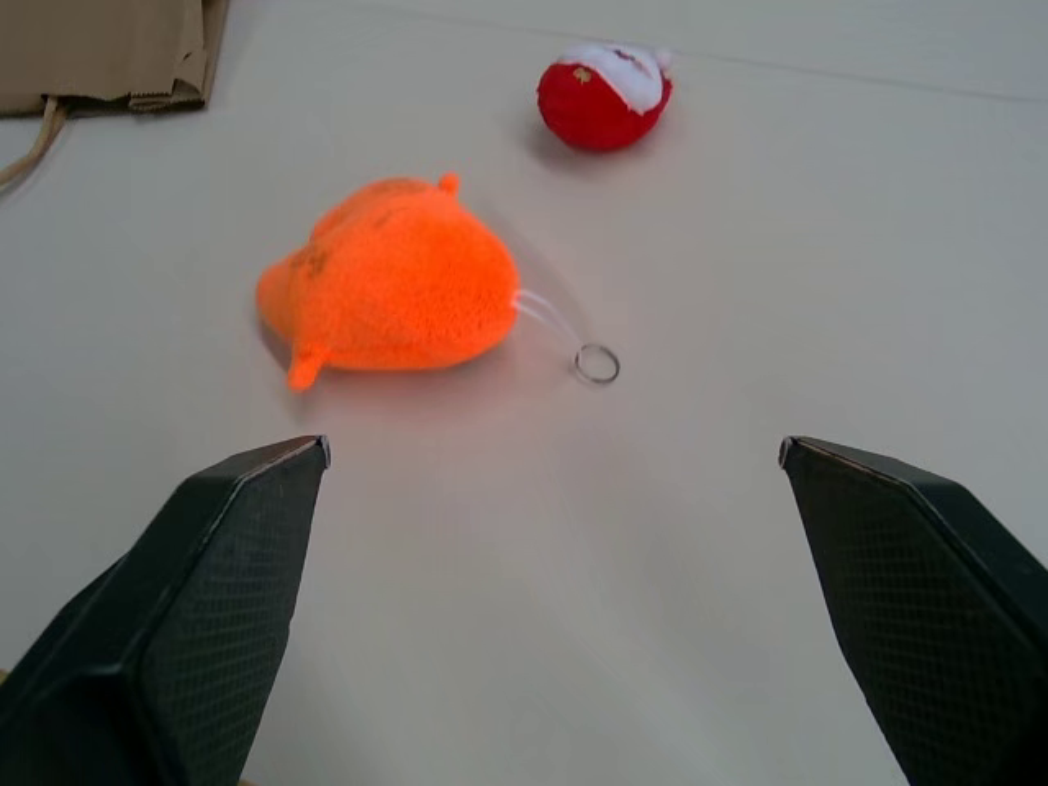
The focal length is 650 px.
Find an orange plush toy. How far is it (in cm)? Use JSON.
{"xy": [402, 285], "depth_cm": 20.9}
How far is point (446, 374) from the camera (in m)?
0.256
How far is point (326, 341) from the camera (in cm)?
21.5
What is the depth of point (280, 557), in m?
0.082
